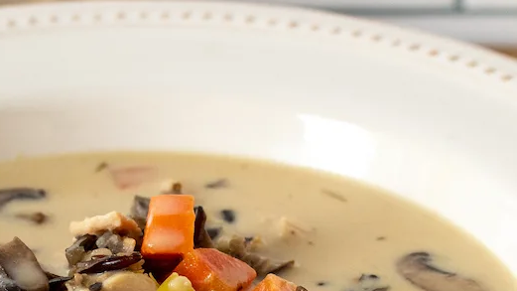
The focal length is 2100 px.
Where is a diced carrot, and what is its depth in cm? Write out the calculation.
Location: (215, 272)
Edge pixels: (178, 264), (252, 280)
Size in the image = √((252 - 178)² + (280 - 264)²) = 76 px
Real size ≈ 2.2 cm
Distance = focal length · real size / size in the image = 2100 · 2.2 / 76 = 60.8 cm
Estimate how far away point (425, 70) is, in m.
0.718
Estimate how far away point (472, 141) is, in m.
0.682
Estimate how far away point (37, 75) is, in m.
0.730
